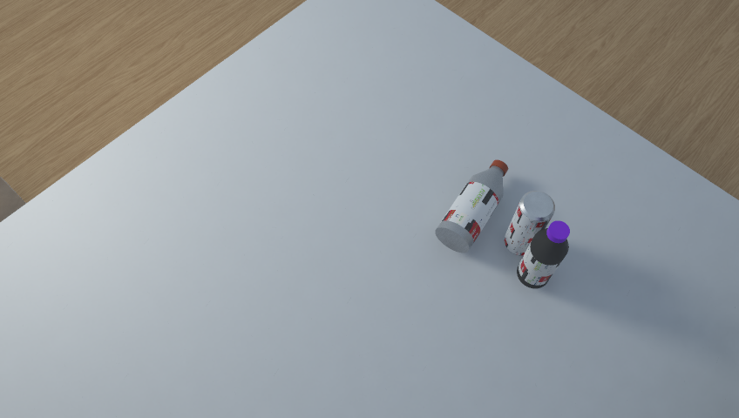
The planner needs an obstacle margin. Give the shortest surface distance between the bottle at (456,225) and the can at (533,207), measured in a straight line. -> 35 millimeters
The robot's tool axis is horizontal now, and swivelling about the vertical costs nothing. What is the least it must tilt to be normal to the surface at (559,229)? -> 90 deg
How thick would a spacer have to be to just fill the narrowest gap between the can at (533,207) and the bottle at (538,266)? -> 5 millimeters
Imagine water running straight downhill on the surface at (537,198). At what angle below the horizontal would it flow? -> 0 deg
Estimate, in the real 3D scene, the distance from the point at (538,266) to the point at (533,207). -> 90 millimeters
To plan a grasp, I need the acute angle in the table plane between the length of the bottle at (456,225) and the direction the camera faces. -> 32 deg
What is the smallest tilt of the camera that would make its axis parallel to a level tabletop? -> 62 deg
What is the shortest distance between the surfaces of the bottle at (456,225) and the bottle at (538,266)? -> 79 millimeters
